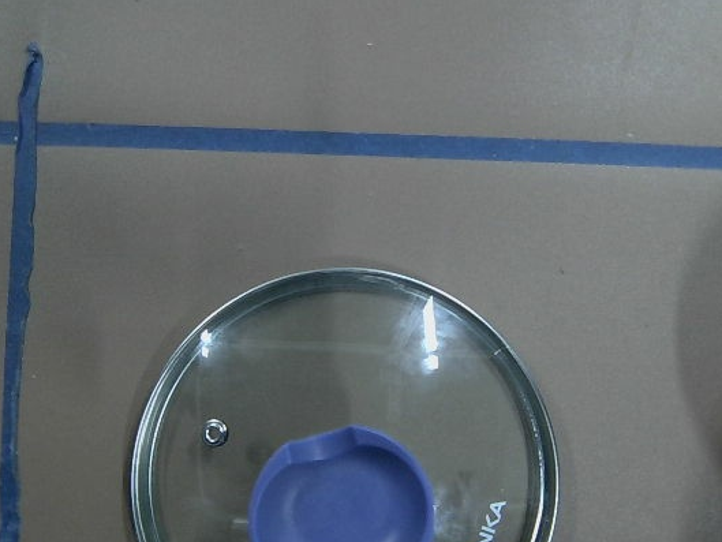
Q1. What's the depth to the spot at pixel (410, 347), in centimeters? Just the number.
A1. 26.6

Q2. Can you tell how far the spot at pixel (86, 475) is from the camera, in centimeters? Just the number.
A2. 26.0

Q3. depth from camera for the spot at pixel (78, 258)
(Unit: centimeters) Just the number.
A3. 26.6

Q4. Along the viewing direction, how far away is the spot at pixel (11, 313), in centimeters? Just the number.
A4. 26.4

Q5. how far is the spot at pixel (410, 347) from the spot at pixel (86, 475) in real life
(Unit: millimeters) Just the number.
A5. 145

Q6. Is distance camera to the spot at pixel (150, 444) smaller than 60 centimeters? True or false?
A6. True.

